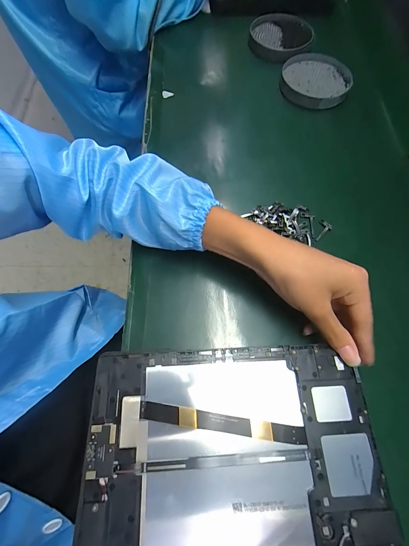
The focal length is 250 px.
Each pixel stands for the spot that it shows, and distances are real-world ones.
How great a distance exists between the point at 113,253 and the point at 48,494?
963 mm

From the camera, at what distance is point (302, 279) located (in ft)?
0.72

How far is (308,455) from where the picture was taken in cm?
20.8

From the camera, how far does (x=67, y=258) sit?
112.5 centimetres

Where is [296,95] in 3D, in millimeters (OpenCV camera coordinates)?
(148, -285, 409)

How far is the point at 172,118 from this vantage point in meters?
0.46

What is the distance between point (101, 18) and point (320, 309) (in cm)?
58.5

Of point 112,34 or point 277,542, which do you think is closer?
point 277,542

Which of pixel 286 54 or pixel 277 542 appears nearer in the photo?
pixel 277 542

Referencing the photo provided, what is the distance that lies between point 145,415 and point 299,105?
0.49 meters

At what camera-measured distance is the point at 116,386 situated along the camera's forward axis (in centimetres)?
22.6

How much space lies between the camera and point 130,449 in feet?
0.68

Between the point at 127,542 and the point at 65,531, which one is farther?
the point at 65,531

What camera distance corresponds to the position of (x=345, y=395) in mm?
229

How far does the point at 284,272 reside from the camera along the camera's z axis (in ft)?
0.72

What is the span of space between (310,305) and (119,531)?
0.23 m

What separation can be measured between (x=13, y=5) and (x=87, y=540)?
2.679 ft

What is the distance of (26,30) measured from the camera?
1.703 feet

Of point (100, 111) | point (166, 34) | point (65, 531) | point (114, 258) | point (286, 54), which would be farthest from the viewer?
point (114, 258)

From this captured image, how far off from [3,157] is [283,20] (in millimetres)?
572

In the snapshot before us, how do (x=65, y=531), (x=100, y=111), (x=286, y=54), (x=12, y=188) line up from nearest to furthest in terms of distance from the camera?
1. (x=12, y=188)
2. (x=65, y=531)
3. (x=286, y=54)
4. (x=100, y=111)

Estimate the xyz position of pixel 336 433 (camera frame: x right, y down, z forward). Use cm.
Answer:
(11.3, 13.7, 21.7)

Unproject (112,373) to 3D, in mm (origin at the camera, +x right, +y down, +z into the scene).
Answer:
(-83, 90, 230)
